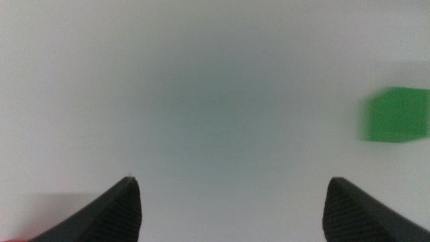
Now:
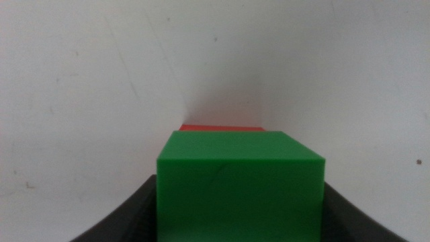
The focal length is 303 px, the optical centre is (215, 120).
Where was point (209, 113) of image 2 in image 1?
[35, 224]
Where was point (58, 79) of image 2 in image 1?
out of view
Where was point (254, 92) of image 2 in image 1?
[63, 211]
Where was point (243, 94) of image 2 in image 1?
[56, 212]
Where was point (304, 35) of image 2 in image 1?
[93, 178]
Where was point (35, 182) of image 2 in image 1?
out of view
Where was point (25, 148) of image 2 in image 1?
out of view
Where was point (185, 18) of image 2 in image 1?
[26, 170]
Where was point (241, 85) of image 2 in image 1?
[56, 206]
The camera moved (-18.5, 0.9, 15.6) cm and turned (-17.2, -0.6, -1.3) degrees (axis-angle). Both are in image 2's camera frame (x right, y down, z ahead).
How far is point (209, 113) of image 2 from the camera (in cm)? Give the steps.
Same point in image 1: (35, 224)
Lens distortion: small
With the camera's turn undone = (35, 224) rotated by (17.2, 0.6, 1.3) degrees = (47, 125)
Parallax in x = 47 - 209 = -162 px
Pixels from centre = 47 - 215 = -168 px
Depth = (focal length * move right - pixels from centre * move ahead) / parallax = (303 * (-18.5) - (-168) * 15.6) / (-162) = (-5605.5 - (-2620.8)) / (-162) = -2984.7 / (-162) = 18.4 cm
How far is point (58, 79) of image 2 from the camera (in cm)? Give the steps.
Same point in image 1: out of view, so can't triangulate
Estimated depth: about 18.2 cm
